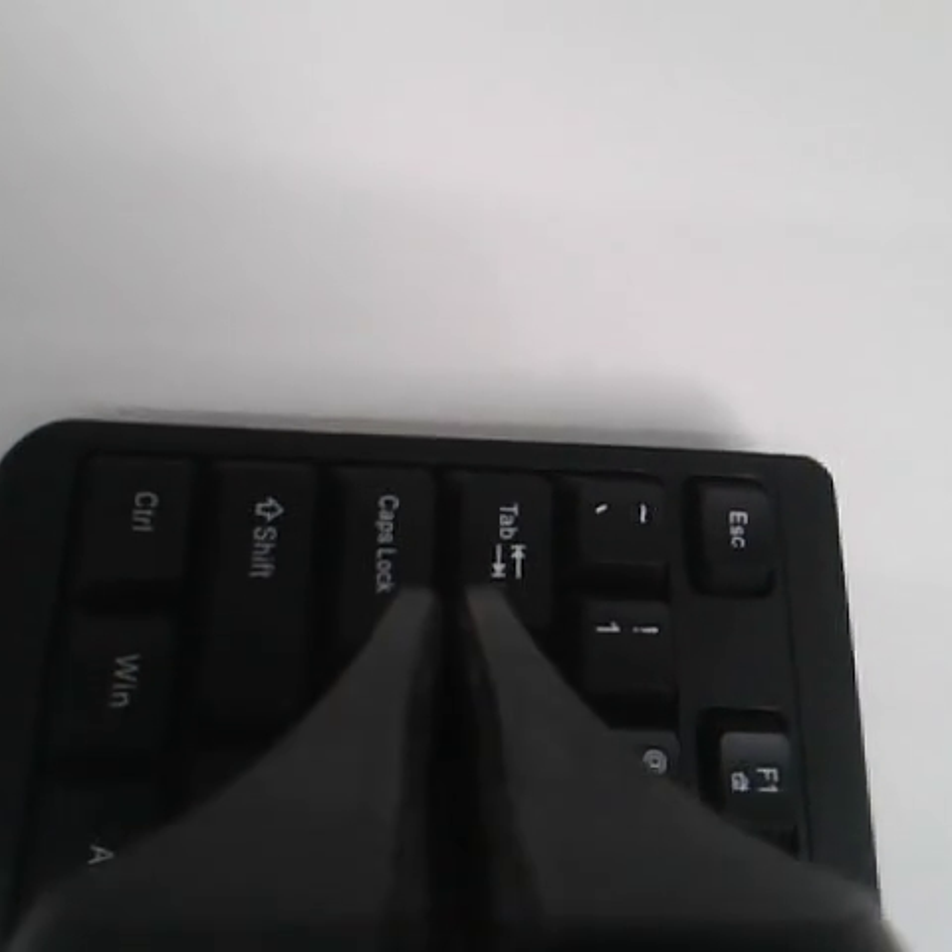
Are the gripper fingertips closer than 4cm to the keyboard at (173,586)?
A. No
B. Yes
A.

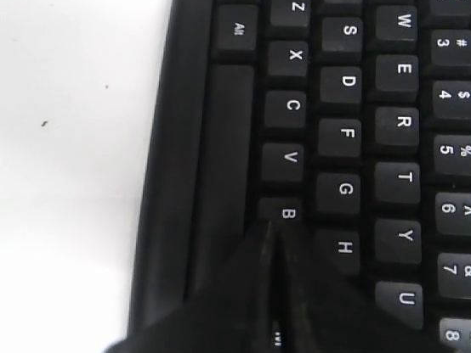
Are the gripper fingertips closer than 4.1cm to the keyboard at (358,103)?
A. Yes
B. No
B.

